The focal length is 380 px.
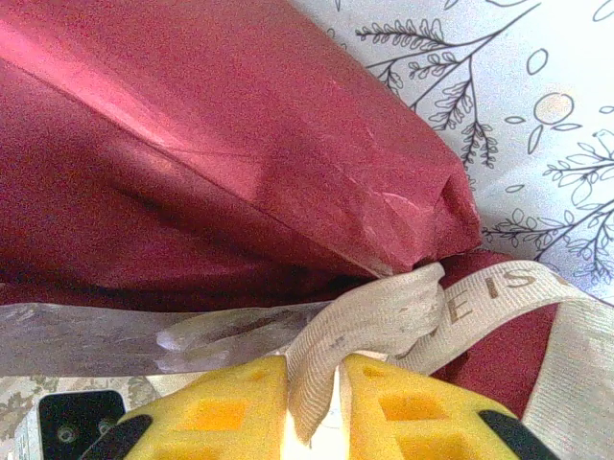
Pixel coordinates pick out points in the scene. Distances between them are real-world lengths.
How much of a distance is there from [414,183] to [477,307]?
0.041 meters

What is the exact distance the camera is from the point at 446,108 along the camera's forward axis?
113 millimetres

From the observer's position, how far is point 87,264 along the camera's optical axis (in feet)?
0.334

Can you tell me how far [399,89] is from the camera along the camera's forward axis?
0.378ft

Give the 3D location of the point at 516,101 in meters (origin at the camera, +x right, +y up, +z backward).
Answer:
(0.057, 0.036, -0.102)

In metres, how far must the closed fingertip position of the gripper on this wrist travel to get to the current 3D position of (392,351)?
0.021

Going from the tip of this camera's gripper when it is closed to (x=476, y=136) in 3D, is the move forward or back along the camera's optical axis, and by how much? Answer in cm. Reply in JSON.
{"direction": "forward", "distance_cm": 2.1}

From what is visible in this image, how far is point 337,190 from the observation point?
7.5 centimetres

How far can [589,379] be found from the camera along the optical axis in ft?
0.287

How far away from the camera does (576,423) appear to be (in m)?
0.086

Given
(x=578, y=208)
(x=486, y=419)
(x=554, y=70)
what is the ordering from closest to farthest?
1. (x=486, y=419)
2. (x=554, y=70)
3. (x=578, y=208)

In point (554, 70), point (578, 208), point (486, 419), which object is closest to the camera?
point (486, 419)

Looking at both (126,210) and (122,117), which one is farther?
(126,210)

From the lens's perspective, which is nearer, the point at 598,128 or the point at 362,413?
the point at 362,413

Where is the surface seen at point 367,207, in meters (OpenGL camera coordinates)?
(0.012, 0.005, -0.077)

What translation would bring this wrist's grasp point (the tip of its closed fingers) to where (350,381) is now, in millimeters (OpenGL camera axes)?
(7, 5, 18)

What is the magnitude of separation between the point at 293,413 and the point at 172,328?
39 mm

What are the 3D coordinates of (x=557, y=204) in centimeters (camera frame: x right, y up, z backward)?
(7.8, 0.8, -11.7)

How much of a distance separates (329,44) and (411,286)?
0.056m

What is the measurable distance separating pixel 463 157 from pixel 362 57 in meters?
0.045

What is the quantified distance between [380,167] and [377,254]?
0.020 m

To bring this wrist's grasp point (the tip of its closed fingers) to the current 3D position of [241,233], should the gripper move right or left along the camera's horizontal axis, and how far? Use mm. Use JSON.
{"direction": "left", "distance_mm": 18}

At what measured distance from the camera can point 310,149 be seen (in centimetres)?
7.1

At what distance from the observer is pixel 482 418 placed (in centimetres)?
6.1

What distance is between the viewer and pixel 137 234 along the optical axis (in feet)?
0.335

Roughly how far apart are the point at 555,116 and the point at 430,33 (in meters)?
0.041

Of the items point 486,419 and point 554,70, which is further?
point 554,70
